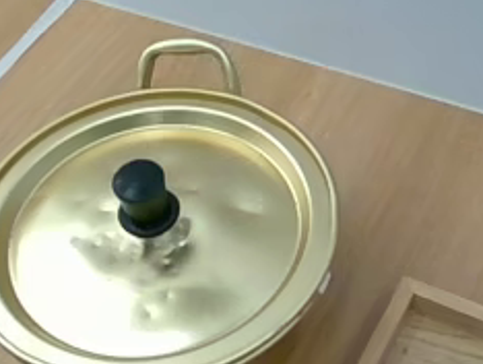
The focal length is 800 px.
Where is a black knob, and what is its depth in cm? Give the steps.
Position in the image: (149, 207)
Opposite edges: (126, 166), (159, 232)
Size in pixels = sqrt((159 - 126)**2 + (232 - 166)**2) = 74 px
Real size ~ 3.2 cm
Distance from the camera = focal length * real size / size in pixels = 800 * 3.2 / 74 = 34.6 cm
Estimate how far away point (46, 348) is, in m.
0.327
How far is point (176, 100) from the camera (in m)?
0.407
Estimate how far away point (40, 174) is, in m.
0.392
